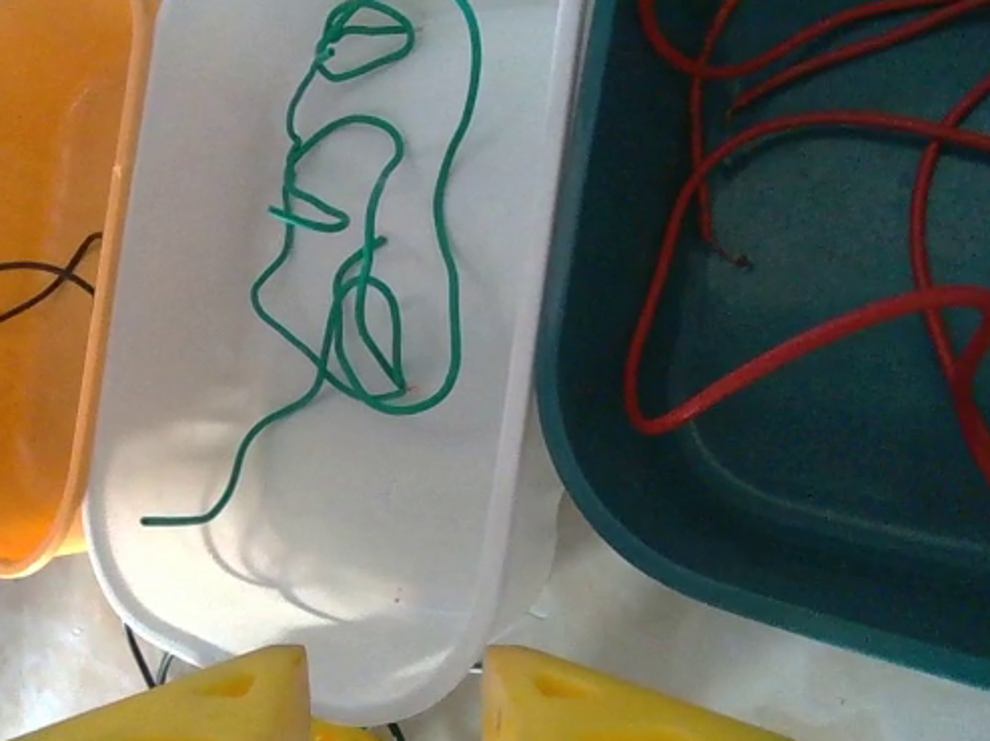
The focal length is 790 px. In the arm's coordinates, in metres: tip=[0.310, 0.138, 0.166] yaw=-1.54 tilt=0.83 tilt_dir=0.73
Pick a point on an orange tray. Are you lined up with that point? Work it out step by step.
Orange tray: pixel (11, 119)
Going straight down, the gripper lands at: (710, 581)
Gap right in the picture: about -0.314 m
Gap up in the picture: about 0.216 m
Picture right, in the arm's axes = (cos(yaw), sin(yaw)) = (cos(-1.54), sin(-1.54)) = (0.031, -1.000)
Picture up, in the arm's axes = (-sin(yaw), cos(yaw)) = (1.000, 0.031)
Move = gap right * picture right + gap up * picture up = -0.314 * (0.031, -1.000) + 0.216 * (1.000, 0.031) = (0.206, 0.321) m
New position = tip + move = (0.310, 0.138) + (0.206, 0.321) = (0.516, 0.459) m
Distance to move = sqrt(0.206^2 + 0.321^2) = 0.381 m
Lined up (within 0.02 m)? 0.381 >= 0.02, so no
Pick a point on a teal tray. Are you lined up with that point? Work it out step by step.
Teal tray: pixel (752, 509)
Going straight down, the gripper lands at: (710, 581)
Gap right in the picture: about 0.013 m
Gap up in the picture: about 0.020 m
Picture right, in the arm's axes = (cos(yaw), sin(yaw)) = (cos(-1.54), sin(-1.54)) = (0.031, -1.000)
Picture up, in the arm's axes = (-sin(yaw), cos(yaw)) = (1.000, 0.031)
Move = gap right * picture right + gap up * picture up = 0.013 * (0.031, -1.000) + 0.020 * (1.000, 0.031) = (0.020, -0.012) m
New position = tip + move = (0.310, 0.138) + (0.020, -0.012) = (0.330, 0.126) m
Distance to move = sqrt(0.020^2 + (-0.012)^2) = 0.023 m
Lined up (within 0.02 m)? 0.023 >= 0.02, so no
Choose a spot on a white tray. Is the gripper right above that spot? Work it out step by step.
White tray: pixel (221, 419)
Going straight down, the gripper lands at: (710, 581)
Gap right in the picture: about -0.179 m
Gap up in the picture: about 0.056 m
Picture right, in the arm's axes = (cos(yaw), sin(yaw)) = (cos(-1.54), sin(-1.54)) = (0.031, -1.000)
Picture up, in the arm's axes = (-sin(yaw), cos(yaw)) = (1.000, 0.031)
Move = gap right * picture right + gap up * picture up = -0.179 * (0.031, -1.000) + 0.056 * (1.000, 0.031) = (0.050, 0.181) m
New position = tip + move = (0.310, 0.138) + (0.050, 0.181) = (0.360, 0.319) m
Distance to move = sqrt(0.050^2 + 0.181^2) = 0.188 m
Lined up (within 0.02 m)? 0.188 >= 0.02, so no
